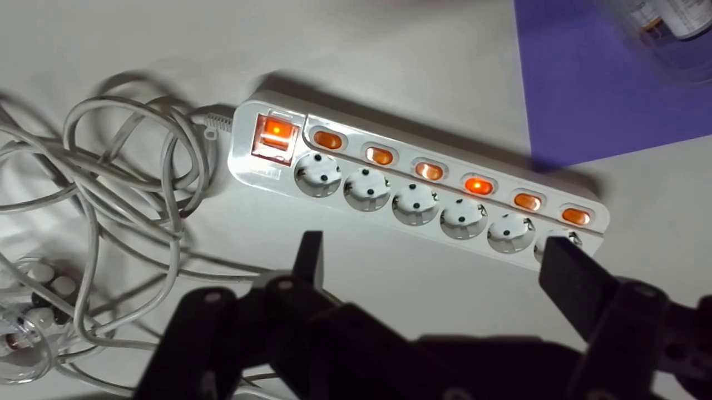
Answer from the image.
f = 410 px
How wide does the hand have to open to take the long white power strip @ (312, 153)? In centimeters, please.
7.9 centimeters.
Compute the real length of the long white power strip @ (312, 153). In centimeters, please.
31.2 centimeters.
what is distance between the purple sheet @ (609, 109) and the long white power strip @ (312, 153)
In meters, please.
0.241 meters.
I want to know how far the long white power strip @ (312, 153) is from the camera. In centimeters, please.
32.3 centimeters.
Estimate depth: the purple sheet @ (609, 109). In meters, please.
0.328 meters.
